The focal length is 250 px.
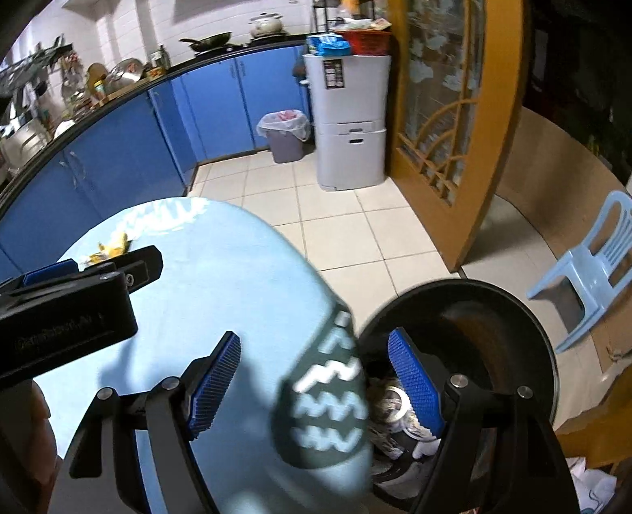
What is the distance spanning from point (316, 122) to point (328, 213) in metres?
0.446

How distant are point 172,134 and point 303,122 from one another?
2.679 ft

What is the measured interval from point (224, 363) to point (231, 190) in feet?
4.762

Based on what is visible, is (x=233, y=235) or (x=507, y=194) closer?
(x=233, y=235)

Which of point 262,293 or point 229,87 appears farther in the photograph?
point 229,87

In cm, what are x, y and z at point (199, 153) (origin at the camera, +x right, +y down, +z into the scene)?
(-85.8, -77.0, 159.1)

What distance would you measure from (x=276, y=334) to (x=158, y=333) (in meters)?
0.107

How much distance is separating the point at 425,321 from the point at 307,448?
0.591 ft

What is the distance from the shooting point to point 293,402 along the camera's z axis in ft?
0.458

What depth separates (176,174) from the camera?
130.2cm

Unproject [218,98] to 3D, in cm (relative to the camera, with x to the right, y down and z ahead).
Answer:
(-63.3, -104.4, 129.8)

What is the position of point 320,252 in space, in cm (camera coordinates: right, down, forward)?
(1.6, -2.0, 101.1)

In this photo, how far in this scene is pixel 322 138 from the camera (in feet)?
3.565

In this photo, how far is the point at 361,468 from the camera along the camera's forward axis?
0.357 feet

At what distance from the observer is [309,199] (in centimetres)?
124.8

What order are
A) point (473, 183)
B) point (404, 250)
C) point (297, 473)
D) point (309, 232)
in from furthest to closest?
point (309, 232)
point (404, 250)
point (473, 183)
point (297, 473)

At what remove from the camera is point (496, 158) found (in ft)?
1.650

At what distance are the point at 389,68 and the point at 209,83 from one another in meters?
1.101

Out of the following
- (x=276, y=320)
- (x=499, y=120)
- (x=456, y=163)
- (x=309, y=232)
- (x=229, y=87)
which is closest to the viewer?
(x=276, y=320)

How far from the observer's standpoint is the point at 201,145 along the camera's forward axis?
154.3 cm

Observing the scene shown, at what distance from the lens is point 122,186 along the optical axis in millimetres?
770

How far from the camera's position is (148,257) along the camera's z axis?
0.105 meters

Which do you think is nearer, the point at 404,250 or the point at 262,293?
the point at 262,293
